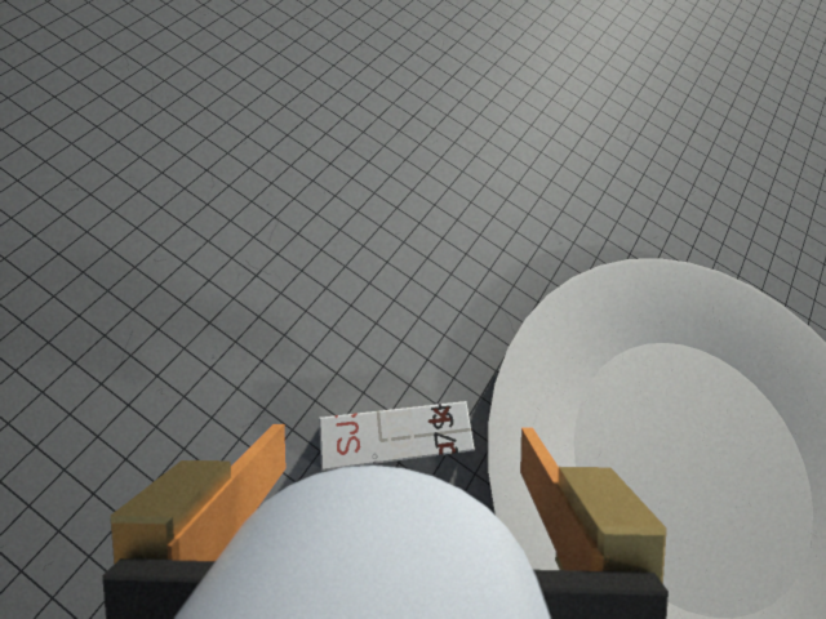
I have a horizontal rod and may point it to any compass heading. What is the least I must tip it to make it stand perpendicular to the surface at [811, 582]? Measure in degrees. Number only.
72
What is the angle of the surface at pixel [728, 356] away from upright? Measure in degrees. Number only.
73
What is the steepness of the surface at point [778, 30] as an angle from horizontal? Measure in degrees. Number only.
0
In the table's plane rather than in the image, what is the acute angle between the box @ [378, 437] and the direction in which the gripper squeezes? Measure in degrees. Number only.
8
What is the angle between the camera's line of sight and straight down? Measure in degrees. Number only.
23
